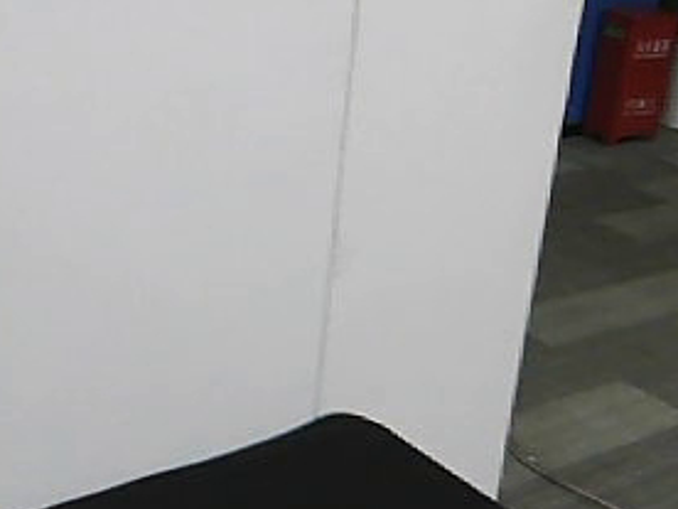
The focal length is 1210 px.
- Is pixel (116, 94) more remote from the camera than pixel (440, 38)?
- No.
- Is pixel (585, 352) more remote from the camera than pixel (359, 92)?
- Yes.
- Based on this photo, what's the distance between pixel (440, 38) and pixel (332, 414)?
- 0.44 m.
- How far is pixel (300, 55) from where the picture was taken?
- 1.25 m.
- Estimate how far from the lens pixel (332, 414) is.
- 1.38 m.
